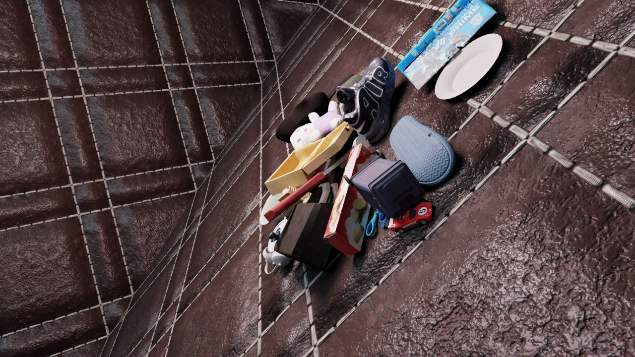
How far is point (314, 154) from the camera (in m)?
1.255
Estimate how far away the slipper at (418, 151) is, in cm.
91.0
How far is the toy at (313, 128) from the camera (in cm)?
147.3
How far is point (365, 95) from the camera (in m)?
1.141
